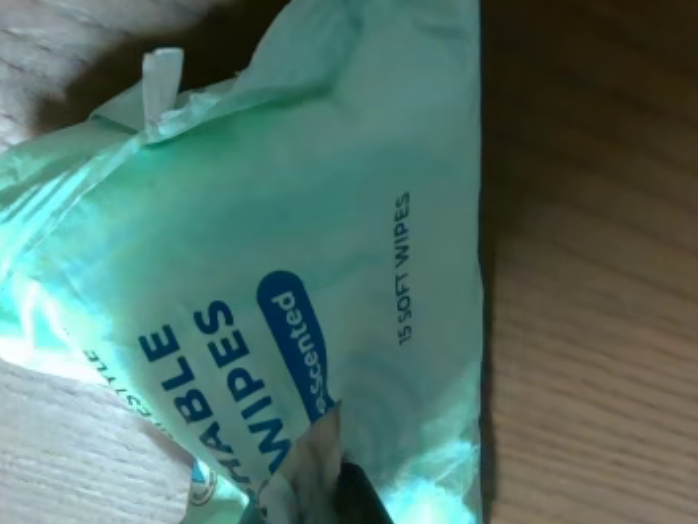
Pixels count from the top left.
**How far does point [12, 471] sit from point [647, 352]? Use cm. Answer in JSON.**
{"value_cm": 12.5}

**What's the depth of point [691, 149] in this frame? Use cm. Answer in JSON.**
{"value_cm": 9.4}

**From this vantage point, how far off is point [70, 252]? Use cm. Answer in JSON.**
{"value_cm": 7.6}

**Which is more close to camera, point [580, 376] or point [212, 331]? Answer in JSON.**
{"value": "point [212, 331]"}

